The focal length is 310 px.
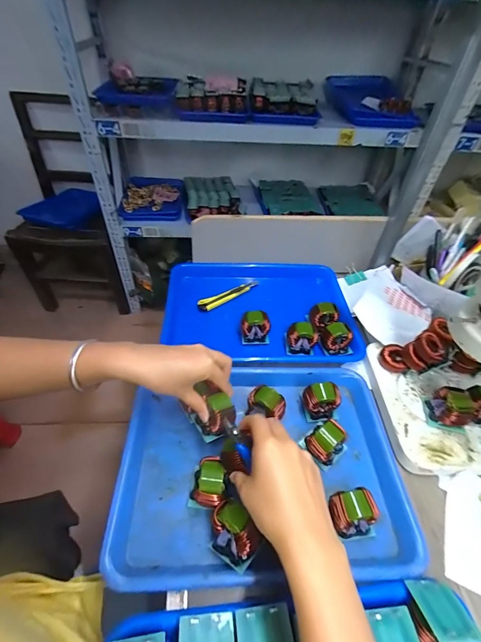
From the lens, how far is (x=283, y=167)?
135.5 cm

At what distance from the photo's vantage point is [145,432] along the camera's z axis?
16.26 inches

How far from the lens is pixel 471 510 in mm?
373

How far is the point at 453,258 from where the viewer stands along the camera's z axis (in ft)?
1.966

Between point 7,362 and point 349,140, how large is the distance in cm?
118.2

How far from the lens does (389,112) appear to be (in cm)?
107.4

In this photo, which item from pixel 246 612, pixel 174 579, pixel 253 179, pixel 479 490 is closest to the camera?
pixel 246 612

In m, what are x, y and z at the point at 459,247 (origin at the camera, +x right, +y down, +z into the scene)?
(0.427, -0.143, 0.600)

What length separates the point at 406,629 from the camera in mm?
257

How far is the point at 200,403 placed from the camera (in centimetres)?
37.0

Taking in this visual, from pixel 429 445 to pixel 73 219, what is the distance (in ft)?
4.789

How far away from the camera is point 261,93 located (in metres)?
1.083

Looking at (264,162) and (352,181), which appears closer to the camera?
(264,162)

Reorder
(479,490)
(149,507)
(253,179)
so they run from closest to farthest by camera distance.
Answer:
1. (149,507)
2. (479,490)
3. (253,179)

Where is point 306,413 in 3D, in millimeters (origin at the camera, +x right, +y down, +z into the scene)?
(93, 130, 435)

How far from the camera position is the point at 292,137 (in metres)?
1.078

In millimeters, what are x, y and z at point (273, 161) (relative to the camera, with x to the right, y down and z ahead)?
(136, -668, 1293)

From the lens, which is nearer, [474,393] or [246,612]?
[246,612]

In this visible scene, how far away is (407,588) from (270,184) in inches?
58.76

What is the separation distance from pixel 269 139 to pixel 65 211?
0.920 meters

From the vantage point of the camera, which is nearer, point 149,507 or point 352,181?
point 149,507

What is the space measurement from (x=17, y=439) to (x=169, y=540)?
3.692 ft

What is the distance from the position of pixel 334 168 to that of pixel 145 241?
3.127 ft
